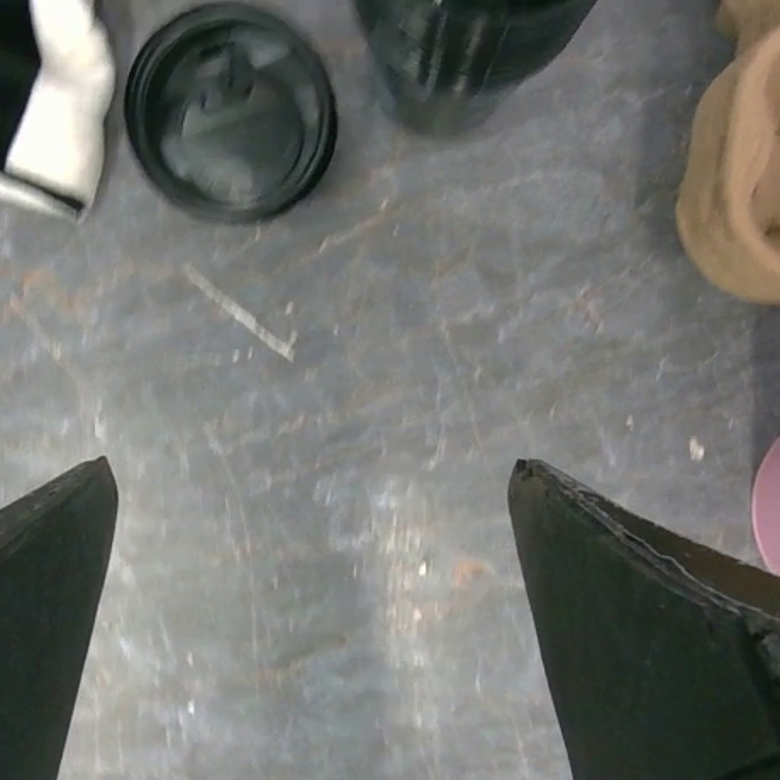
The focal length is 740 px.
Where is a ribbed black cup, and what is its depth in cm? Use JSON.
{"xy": [458, 41], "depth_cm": 24.3}
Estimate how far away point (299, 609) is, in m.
0.360
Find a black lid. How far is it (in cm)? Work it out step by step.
Position in the image: (229, 102)
Opposite edges: (140, 158), (323, 67)
Size in the image = sqrt((323 - 140)^2 + (158 - 67)^2) = 204 px
Real size: about 9.1 cm
Distance = focal length * real size / size in the image = 740 * 9.1 / 204 = 33.0 cm
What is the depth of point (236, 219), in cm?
34.2
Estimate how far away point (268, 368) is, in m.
0.361
